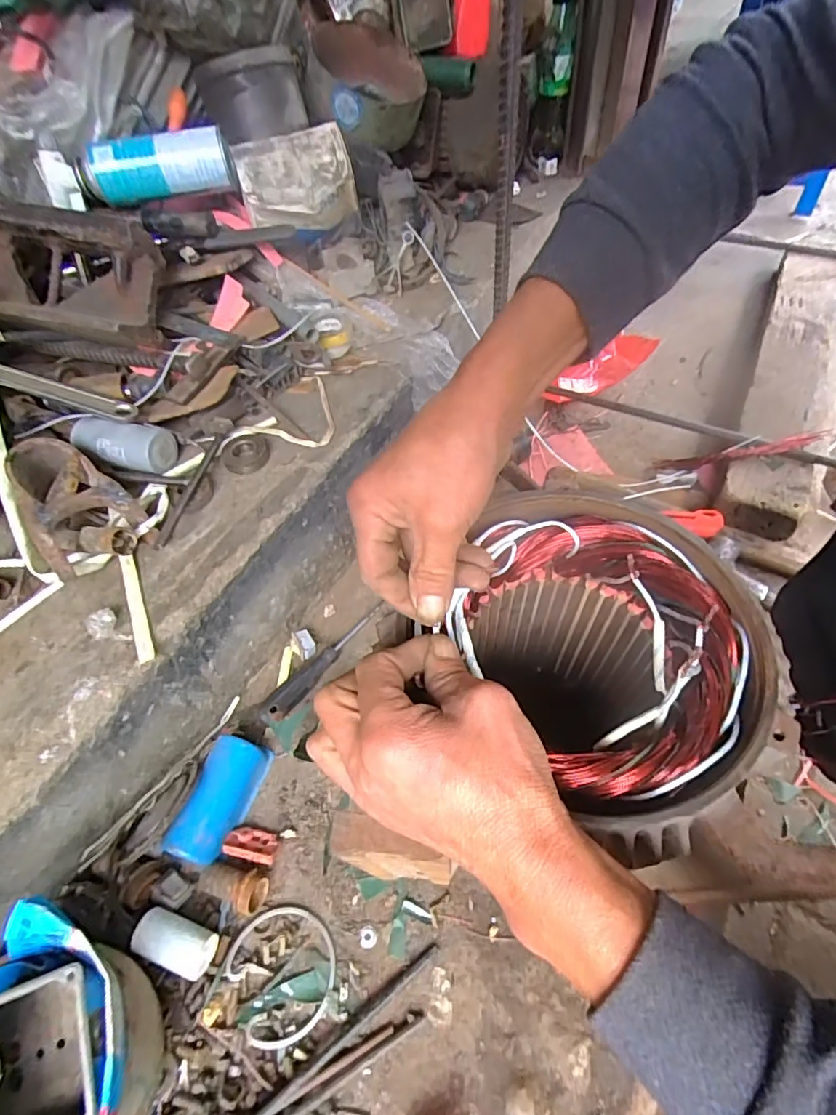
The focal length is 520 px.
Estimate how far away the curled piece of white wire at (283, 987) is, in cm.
44.7
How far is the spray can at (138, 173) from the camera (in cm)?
64.2
